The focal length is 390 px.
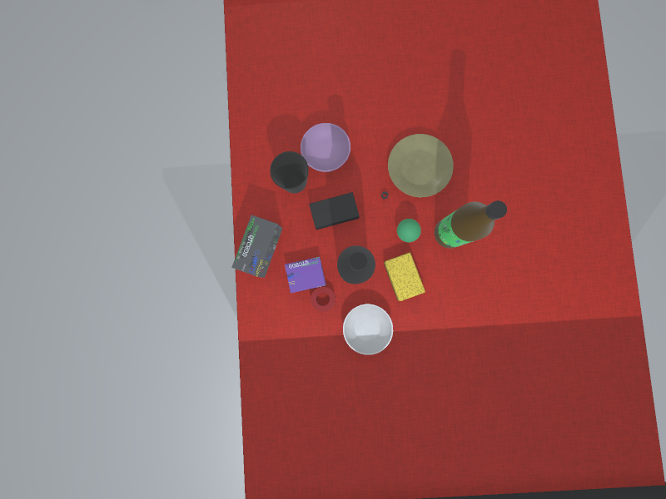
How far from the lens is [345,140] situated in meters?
0.96

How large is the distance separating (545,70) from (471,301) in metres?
0.62

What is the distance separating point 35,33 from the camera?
1.84 meters

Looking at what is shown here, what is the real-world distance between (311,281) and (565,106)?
77.1 cm

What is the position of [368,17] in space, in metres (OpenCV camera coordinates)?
(0.092, -0.604, 1.011)

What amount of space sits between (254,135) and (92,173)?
3.897 ft

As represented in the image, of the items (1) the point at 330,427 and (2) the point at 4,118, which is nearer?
(1) the point at 330,427

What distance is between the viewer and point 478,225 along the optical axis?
72.5 centimetres

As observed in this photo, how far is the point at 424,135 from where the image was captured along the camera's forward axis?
0.96 m

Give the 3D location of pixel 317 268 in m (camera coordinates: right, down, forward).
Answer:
(-0.037, 0.045, 0.929)

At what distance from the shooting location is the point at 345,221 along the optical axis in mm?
952

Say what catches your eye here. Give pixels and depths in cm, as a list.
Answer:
- plate (420, 165): 96.8 cm
- box (257, 246): 88.7 cm
- sponge (404, 277): 91.8 cm

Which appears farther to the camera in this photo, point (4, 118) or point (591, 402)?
point (4, 118)

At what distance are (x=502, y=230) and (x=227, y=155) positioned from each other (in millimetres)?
1263

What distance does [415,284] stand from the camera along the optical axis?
916mm

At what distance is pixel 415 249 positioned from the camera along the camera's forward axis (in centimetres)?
95.3

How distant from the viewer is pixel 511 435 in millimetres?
908
